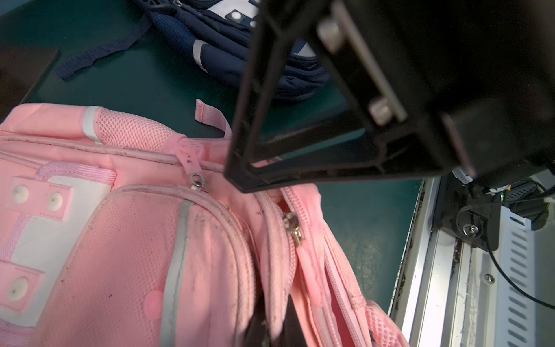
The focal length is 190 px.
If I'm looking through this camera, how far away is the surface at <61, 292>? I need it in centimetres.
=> 11.4 cm
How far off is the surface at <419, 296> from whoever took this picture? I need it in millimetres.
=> 202 mm
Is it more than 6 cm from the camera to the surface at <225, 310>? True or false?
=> true
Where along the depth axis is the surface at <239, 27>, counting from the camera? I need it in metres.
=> 0.253 m
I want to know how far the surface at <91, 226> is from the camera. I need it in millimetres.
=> 129 mm
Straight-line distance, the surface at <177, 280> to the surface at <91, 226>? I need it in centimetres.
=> 7.6 cm
